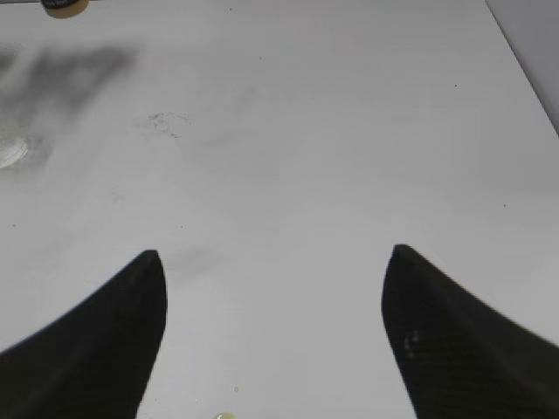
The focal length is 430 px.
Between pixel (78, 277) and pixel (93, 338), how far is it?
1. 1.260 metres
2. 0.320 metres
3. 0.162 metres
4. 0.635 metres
2
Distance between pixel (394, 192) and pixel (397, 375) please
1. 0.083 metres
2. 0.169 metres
2
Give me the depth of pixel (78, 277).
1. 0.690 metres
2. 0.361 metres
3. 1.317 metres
2
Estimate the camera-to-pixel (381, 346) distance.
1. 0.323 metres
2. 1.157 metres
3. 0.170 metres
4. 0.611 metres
1
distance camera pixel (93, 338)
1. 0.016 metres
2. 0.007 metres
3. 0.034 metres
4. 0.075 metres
4
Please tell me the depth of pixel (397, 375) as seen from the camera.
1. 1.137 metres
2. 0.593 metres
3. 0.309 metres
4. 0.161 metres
3
